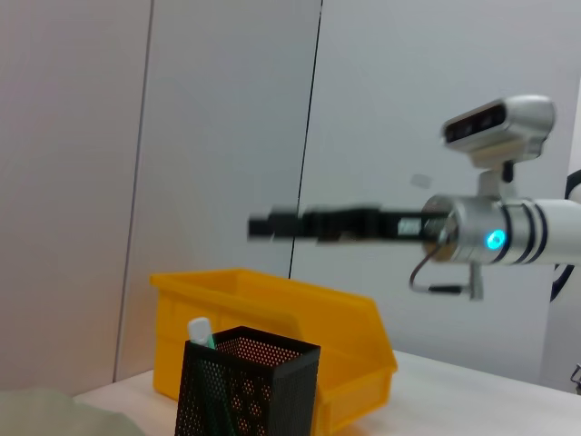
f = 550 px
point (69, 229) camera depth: 506 millimetres
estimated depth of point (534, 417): 620 millimetres
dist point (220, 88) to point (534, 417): 527 millimetres
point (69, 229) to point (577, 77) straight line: 706 millimetres
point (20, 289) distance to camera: 470 millimetres
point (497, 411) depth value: 628 millimetres
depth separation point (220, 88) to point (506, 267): 145 millimetres
